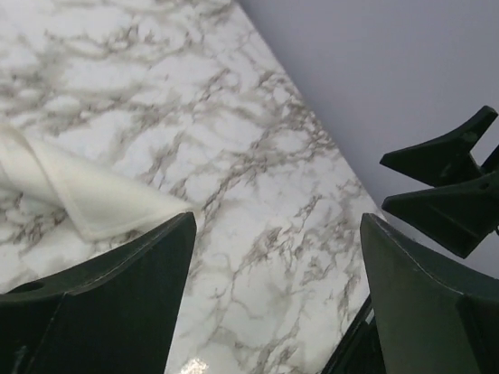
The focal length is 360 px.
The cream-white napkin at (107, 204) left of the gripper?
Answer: yep
